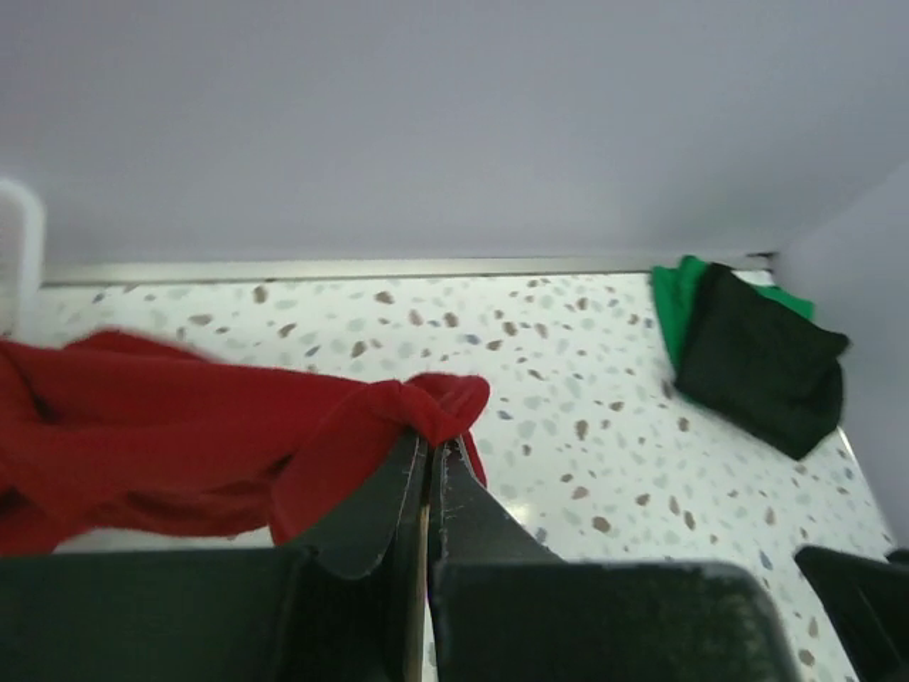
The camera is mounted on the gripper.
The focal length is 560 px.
width of the cloth at (759,365) = 219 millimeters
more distant: the cloth at (759,365) or the white basket = the cloth
the cloth at (759,365)–the white basket at (20,205) distance = 759 millimeters
